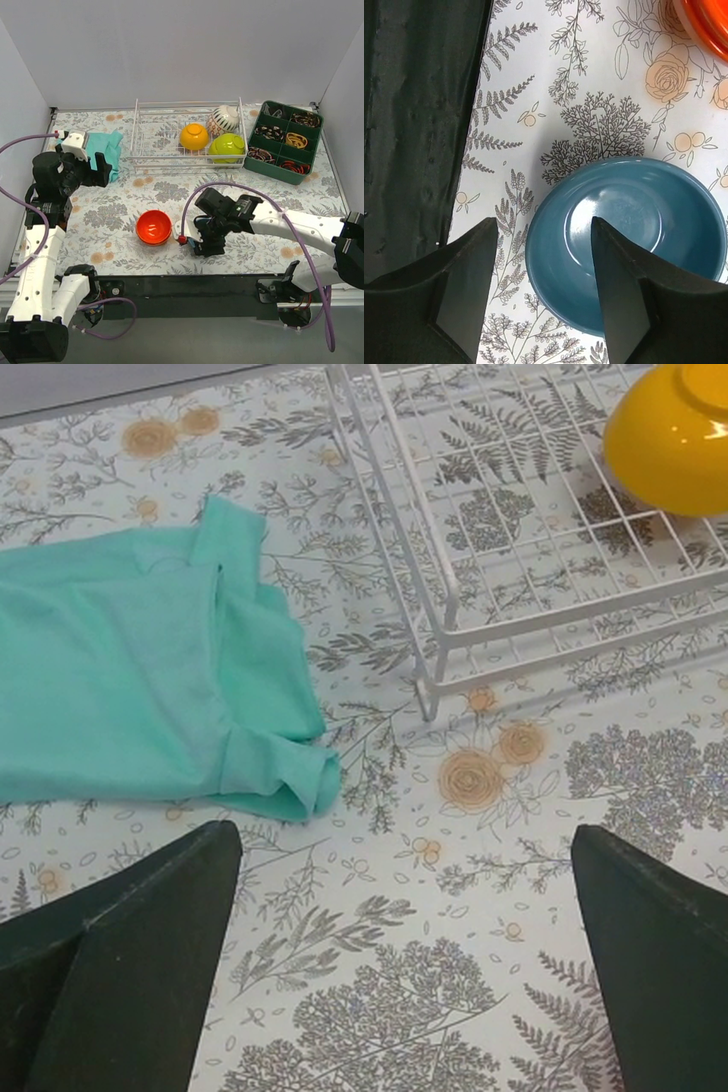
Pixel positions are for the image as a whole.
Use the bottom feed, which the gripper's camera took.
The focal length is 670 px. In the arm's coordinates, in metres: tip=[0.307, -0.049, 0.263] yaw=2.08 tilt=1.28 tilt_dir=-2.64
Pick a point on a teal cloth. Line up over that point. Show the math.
Teal cloth: at (81, 672)
Where the gripper would land: (385, 961)
Gap right in the picture ≈ -0.190 m
Gap up in the picture ≈ 0.163 m
Picture right, in the arm's axes = (cos(yaw), sin(yaw)) = (cos(2.08), sin(2.08)) = (-0.487, 0.873)
Picture up, in the arm's axes = (-sin(yaw), cos(yaw)) = (-0.873, -0.487)
Move = gap right · picture right + gap up · picture up = -0.190 · (-0.487, 0.873) + 0.163 · (-0.873, -0.487) = (-0.050, -0.245) m
Goal = tip + move = (0.307, -0.049) + (-0.050, -0.245) = (0.257, -0.294) m
Distance to move = √((-0.050)² + (-0.245)²) = 0.250 m
Already lined up (within 0.02 m)? 0.250 ≥ 0.02, so no
